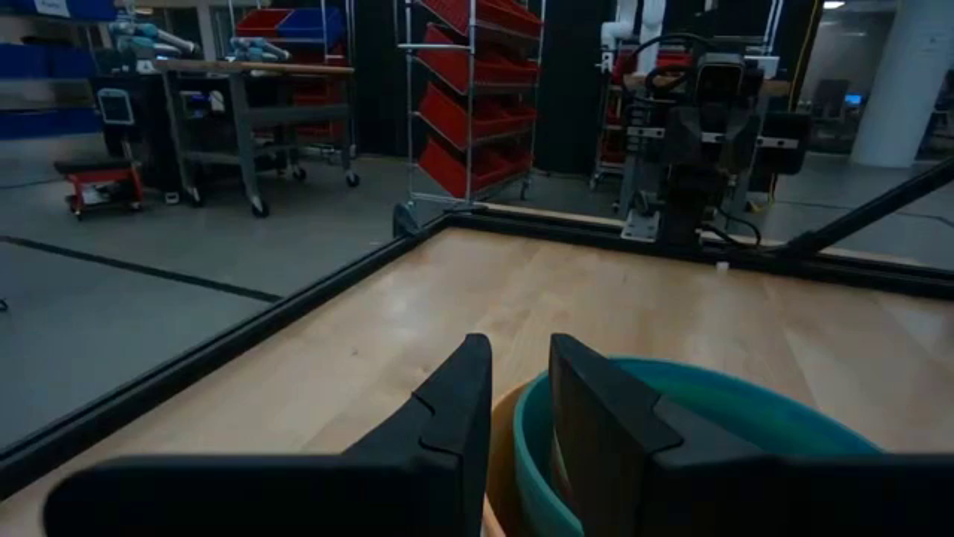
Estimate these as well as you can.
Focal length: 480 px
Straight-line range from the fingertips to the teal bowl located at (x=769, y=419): 18.2 centimetres.
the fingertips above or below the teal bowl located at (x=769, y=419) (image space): Above.
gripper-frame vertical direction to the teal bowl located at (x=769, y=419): Down.
